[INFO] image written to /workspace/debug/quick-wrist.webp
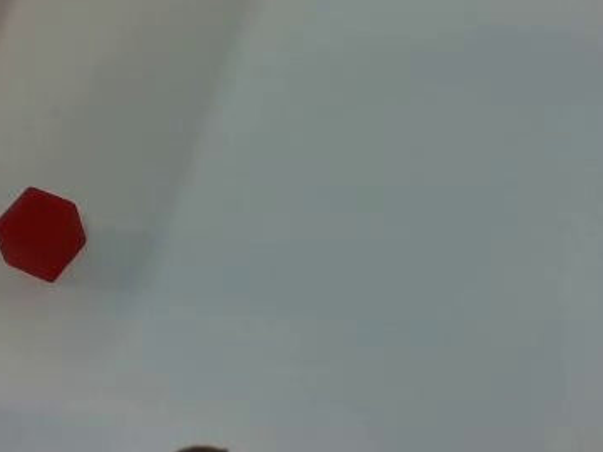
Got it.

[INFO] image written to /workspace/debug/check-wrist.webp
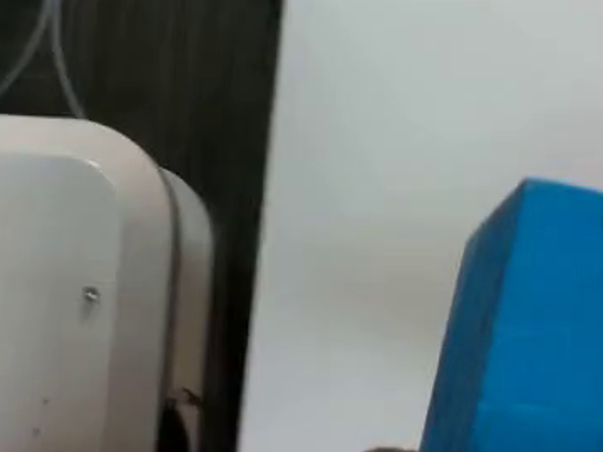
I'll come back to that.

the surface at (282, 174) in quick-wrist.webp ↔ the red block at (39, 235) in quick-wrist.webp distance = 13.1 centimetres
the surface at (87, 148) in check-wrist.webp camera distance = 57.6 centimetres
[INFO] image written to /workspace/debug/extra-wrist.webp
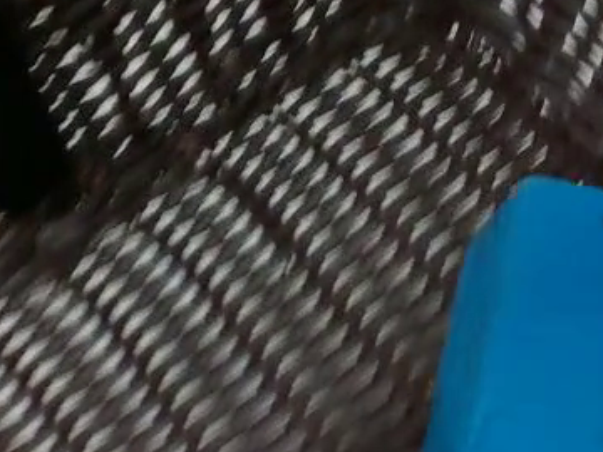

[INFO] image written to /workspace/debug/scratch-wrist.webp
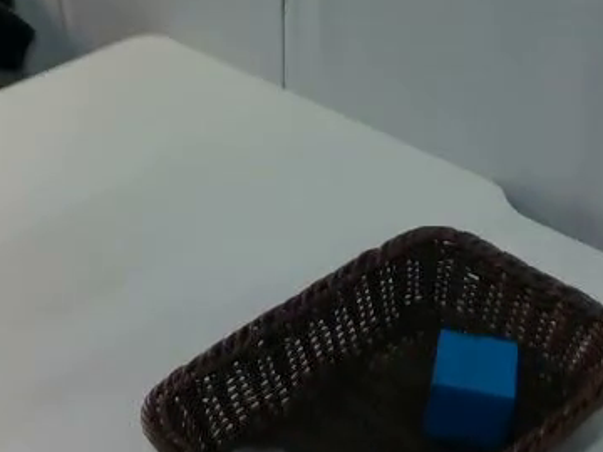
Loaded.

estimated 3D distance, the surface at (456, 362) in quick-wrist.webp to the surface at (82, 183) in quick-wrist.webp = 21.6 centimetres
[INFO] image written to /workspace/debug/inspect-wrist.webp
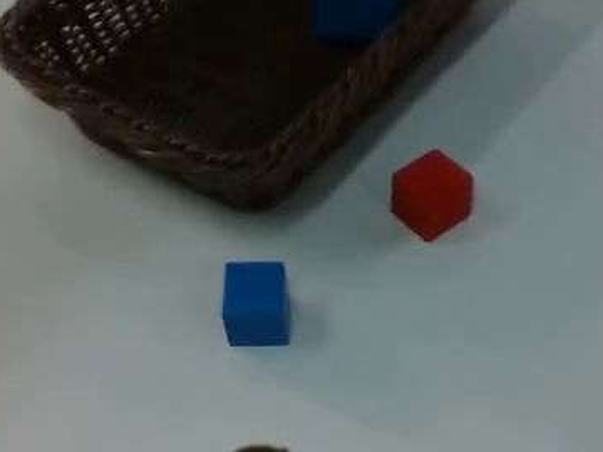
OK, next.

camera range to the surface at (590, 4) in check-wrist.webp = 32.9 centimetres
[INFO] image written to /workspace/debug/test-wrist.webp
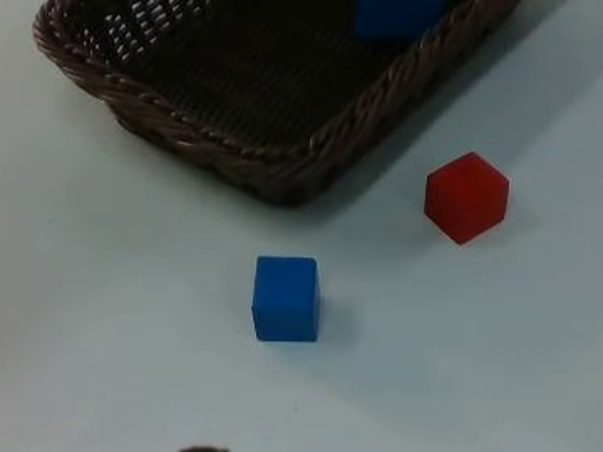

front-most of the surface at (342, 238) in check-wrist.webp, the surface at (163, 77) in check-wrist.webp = the surface at (342, 238) in check-wrist.webp
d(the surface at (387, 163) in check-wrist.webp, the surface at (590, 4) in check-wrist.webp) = 8.1 centimetres
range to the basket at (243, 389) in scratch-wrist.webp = 65.5 centimetres
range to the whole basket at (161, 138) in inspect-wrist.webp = 48.8 centimetres
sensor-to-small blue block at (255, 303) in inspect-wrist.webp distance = 45.6 centimetres
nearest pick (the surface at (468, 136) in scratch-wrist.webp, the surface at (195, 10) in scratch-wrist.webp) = the surface at (468, 136) in scratch-wrist.webp
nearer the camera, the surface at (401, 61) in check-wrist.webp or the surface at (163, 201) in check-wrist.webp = the surface at (401, 61) in check-wrist.webp
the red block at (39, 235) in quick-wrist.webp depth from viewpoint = 47.6 centimetres
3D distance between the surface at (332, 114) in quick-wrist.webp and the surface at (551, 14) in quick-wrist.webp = 15.8 centimetres
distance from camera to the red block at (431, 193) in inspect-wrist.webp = 50.1 centimetres
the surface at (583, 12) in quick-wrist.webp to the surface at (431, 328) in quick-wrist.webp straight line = 25.5 centimetres
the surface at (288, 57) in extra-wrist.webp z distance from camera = 30.1 centimetres
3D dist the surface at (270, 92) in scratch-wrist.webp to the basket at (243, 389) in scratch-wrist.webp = 48.6 centimetres
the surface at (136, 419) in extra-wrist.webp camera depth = 25.5 centimetres
